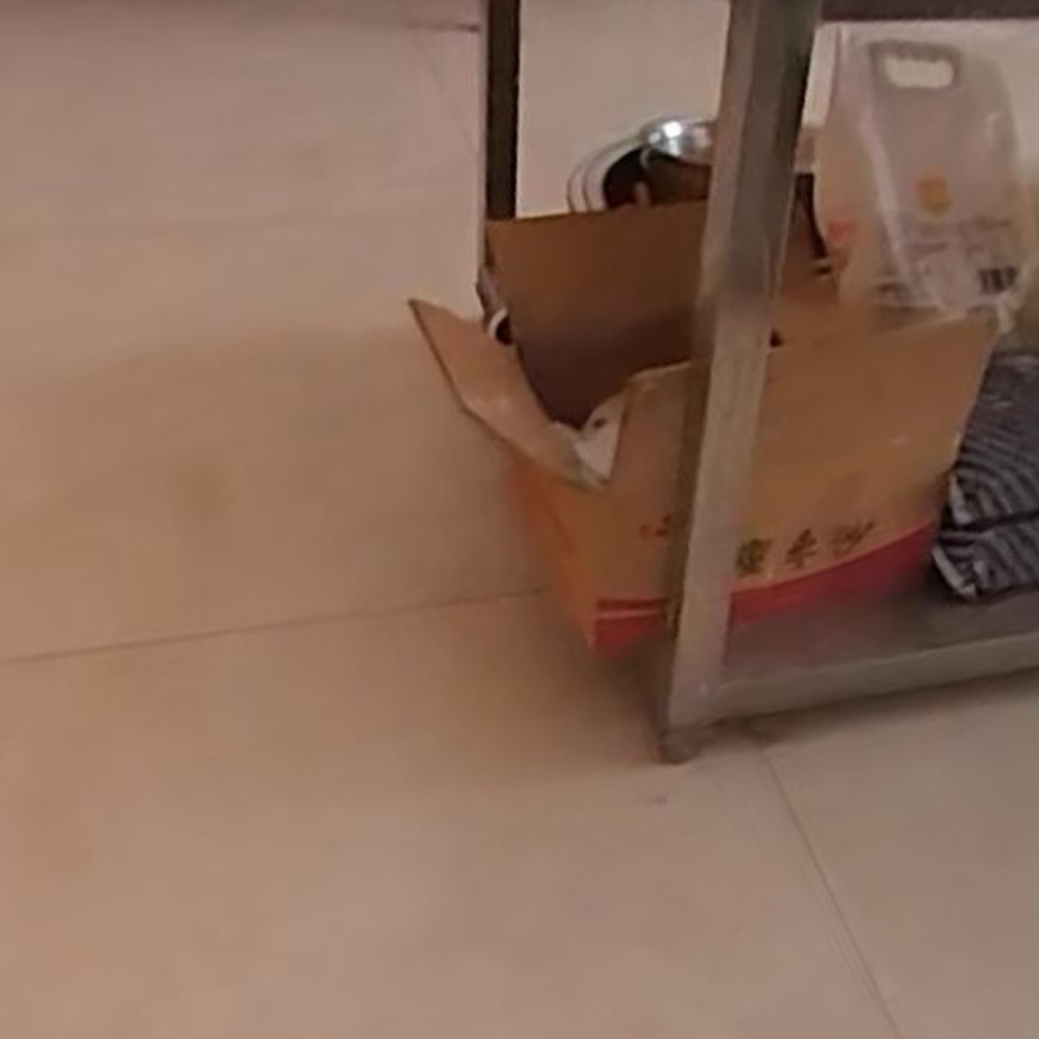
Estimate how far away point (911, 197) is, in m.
1.086
